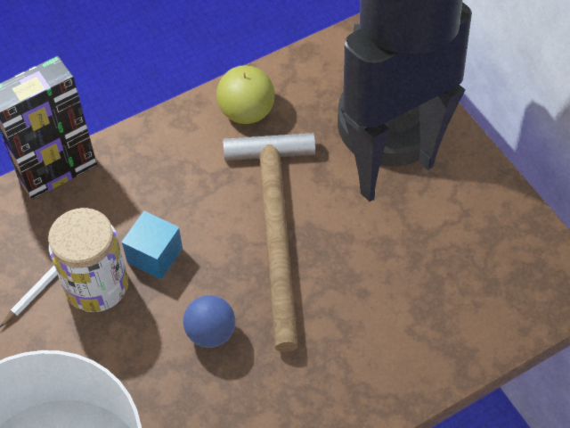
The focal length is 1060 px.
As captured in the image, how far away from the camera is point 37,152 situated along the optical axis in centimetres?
120.9

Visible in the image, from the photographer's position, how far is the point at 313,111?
133.6 centimetres

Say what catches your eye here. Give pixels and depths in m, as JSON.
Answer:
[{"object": "jar", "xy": [88, 259], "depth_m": 1.094}, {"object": "ball", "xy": [208, 321], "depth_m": 1.120}]

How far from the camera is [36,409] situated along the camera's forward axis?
112.1 centimetres

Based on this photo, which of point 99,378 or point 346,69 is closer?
point 346,69

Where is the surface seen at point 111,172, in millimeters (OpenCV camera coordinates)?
(-210, -50, 1288)

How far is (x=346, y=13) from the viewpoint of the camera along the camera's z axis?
2.280m

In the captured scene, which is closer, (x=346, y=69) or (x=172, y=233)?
(x=346, y=69)

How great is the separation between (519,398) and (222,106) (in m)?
0.794

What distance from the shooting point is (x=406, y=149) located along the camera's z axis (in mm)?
1263

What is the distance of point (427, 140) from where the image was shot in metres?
0.869

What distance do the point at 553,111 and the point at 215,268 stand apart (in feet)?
1.475

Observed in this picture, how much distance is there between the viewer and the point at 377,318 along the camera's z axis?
118.1 centimetres

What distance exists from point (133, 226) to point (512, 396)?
0.865 metres

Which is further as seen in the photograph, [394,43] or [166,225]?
[166,225]

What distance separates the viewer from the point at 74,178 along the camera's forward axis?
128.3cm

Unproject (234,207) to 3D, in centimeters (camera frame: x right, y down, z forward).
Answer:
(-6.0, -0.8, 126.0)

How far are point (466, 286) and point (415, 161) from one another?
176 millimetres
